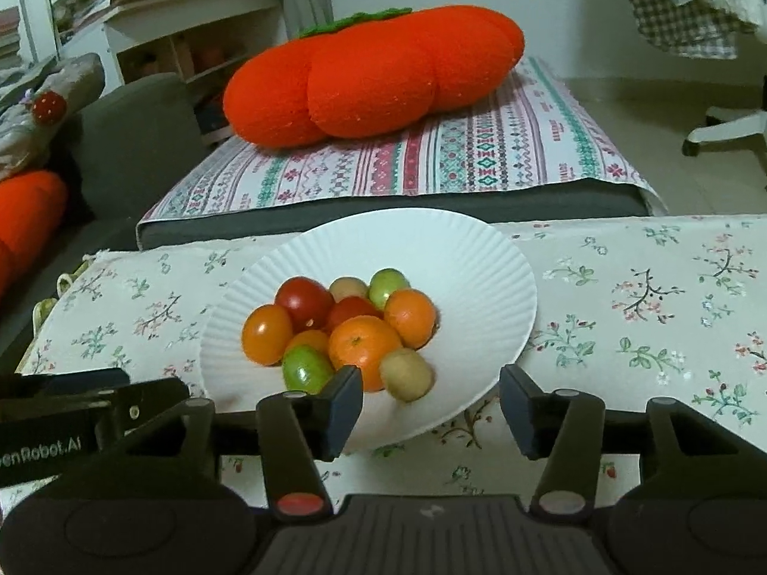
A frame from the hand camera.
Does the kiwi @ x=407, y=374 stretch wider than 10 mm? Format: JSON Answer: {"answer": true}
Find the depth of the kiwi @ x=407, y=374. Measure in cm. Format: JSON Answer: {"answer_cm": 21.2}
